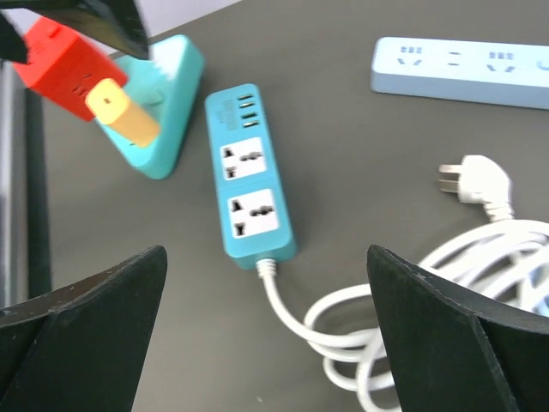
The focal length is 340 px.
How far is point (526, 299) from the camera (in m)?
0.20
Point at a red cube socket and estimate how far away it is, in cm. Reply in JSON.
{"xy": [65, 66], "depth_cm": 27.3}
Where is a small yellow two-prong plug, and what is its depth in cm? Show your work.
Location: (109, 103)
Edge pixels: (110, 127), (134, 102)
Span in pixels = sqrt((134 - 110)^2 + (127 - 102)^2) = 35 px
Real span: about 2.7 cm
Depth = focal length * real span / span in pixels = 340 * 2.7 / 35 = 26.2 cm
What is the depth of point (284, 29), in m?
0.37
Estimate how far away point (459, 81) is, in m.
0.27
